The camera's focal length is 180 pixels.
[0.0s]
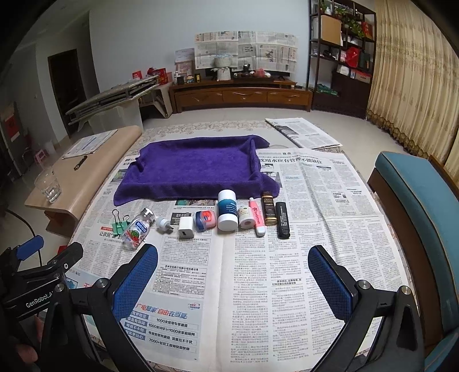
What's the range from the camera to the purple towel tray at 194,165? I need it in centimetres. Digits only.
45.9
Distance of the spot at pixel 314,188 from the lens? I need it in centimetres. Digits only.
38.2
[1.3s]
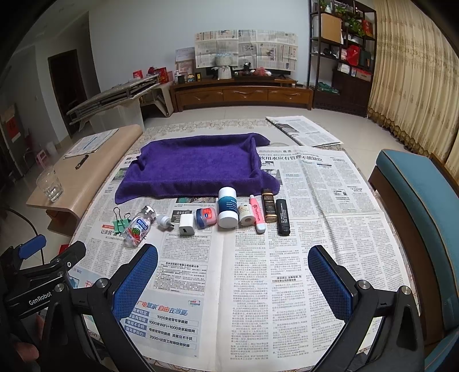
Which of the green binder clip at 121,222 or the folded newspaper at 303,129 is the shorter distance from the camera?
green binder clip
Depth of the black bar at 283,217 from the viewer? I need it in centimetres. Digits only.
31.9
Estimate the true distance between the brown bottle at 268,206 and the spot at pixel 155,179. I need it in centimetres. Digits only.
29.4
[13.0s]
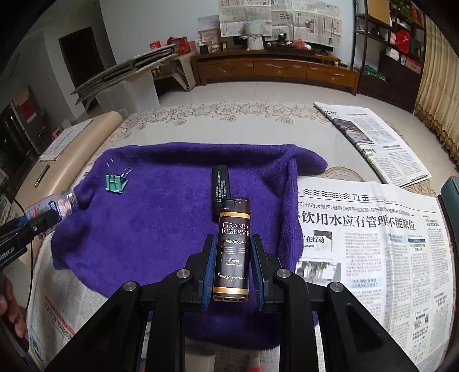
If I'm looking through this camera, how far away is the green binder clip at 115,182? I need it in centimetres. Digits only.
23.3
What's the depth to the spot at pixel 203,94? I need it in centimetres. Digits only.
153.9
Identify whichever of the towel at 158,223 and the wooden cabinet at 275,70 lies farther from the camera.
wooden cabinet
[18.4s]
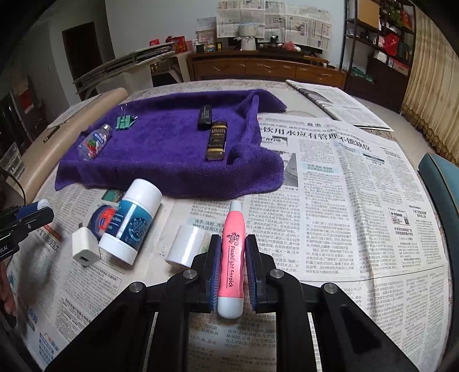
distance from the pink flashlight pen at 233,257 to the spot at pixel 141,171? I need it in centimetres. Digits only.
12.7
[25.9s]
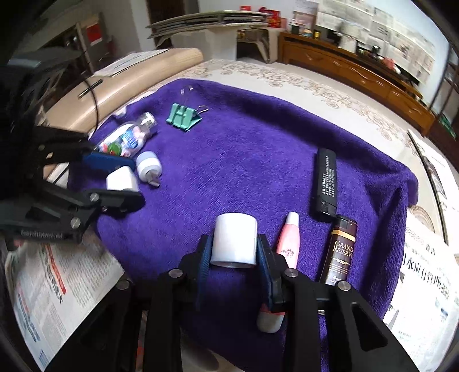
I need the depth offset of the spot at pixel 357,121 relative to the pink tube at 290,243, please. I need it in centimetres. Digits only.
10.6
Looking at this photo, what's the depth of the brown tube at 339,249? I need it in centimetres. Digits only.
11.0
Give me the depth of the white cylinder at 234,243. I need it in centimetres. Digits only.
10.1
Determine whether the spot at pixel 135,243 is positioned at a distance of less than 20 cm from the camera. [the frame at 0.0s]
No
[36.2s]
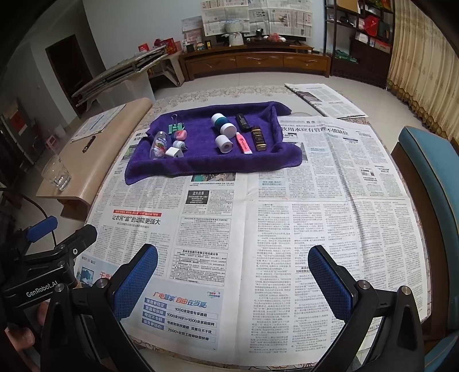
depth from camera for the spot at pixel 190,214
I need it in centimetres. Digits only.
30.3
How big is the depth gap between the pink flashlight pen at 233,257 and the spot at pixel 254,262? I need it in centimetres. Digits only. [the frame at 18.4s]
2.2
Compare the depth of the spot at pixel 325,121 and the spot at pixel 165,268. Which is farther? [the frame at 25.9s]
spot at pixel 325,121
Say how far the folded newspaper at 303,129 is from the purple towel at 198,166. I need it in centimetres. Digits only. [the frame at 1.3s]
43.3
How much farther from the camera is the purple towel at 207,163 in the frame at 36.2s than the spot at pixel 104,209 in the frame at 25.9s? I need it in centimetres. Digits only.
21.9
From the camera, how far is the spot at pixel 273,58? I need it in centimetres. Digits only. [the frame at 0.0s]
166.8
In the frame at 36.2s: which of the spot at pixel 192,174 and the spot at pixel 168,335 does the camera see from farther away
spot at pixel 192,174
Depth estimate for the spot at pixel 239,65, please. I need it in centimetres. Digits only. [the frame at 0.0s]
178.9
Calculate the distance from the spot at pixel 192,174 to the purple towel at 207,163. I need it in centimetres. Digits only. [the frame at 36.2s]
4.4
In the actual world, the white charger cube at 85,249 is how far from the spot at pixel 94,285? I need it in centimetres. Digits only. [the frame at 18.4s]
4.0
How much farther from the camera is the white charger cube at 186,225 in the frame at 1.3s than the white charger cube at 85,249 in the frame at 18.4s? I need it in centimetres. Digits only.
18.3
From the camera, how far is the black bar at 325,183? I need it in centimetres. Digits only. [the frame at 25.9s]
13.9
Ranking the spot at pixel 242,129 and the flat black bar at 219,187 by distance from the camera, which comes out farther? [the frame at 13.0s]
spot at pixel 242,129
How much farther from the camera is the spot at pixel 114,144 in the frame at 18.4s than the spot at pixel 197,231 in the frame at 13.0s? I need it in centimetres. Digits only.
7.1
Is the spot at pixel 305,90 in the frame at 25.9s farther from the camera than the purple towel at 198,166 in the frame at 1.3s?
No
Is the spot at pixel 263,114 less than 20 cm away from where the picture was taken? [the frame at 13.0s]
No
